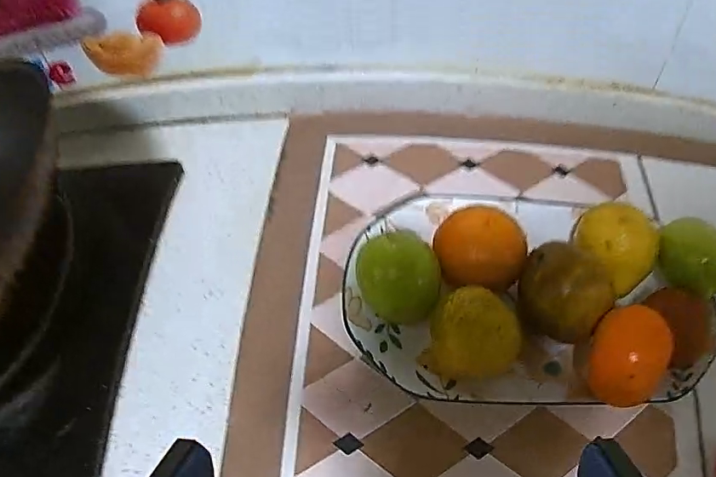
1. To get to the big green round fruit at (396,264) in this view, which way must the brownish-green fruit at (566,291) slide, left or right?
left
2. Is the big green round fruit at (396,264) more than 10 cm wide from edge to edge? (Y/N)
N
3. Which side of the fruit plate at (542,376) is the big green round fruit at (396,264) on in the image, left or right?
left
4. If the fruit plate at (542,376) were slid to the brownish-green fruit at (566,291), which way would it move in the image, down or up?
up
